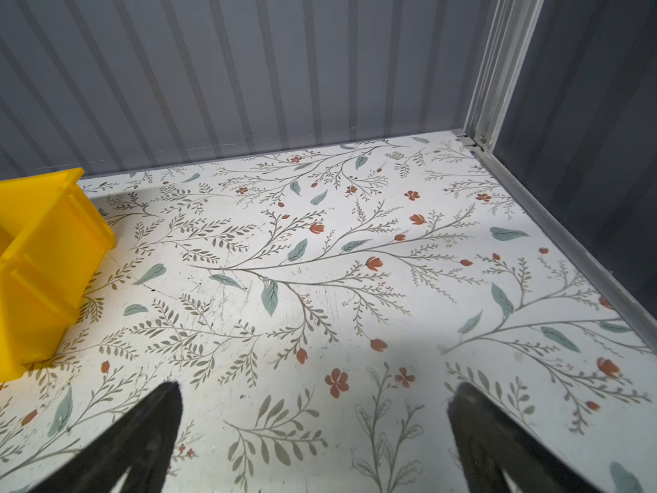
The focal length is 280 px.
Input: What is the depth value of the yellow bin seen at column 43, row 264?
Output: 8.3 inches
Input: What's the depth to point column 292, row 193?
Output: 13.5 inches
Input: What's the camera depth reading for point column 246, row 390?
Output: 7.6 inches
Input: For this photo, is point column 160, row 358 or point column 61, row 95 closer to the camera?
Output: point column 160, row 358
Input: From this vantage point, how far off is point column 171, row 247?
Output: 11.5 inches
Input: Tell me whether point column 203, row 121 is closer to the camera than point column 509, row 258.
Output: no
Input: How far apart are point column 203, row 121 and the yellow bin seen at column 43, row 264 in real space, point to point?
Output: 11.3 inches
